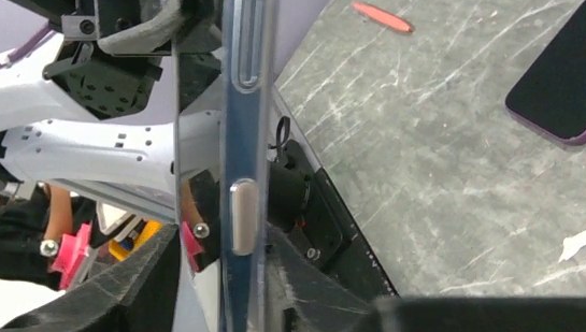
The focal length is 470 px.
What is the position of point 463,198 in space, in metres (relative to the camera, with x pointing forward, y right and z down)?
(0.363, 0.126, 0.024)

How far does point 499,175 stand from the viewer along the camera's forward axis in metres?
0.35

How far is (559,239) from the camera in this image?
29.7 cm

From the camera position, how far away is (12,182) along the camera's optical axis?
0.46 meters

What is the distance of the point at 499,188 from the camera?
343 mm

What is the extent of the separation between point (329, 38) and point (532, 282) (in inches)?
16.97

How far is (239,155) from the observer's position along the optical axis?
0.10 m

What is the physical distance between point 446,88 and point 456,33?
2.25 inches

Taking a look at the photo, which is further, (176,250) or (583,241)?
(583,241)

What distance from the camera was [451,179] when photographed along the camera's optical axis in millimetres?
380

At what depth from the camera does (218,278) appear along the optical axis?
0.11m

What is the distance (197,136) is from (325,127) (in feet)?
1.45

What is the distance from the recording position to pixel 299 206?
1.649 feet

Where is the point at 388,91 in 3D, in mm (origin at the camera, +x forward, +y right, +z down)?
(490, 95, -75)

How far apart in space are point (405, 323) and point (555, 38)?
372 millimetres

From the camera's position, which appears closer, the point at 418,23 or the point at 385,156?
the point at 385,156

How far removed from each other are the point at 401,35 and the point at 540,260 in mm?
289

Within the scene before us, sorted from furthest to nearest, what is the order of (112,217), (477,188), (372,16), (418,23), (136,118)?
(112,217), (136,118), (372,16), (418,23), (477,188)

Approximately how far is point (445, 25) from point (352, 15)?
0.18 m

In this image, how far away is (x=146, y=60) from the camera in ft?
0.98

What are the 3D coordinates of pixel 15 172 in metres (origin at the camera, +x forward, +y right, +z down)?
(0.454, -0.289, 0.006)

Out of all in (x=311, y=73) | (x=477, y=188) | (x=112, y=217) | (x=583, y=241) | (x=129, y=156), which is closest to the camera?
(x=583, y=241)

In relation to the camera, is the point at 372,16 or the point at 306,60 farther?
the point at 306,60
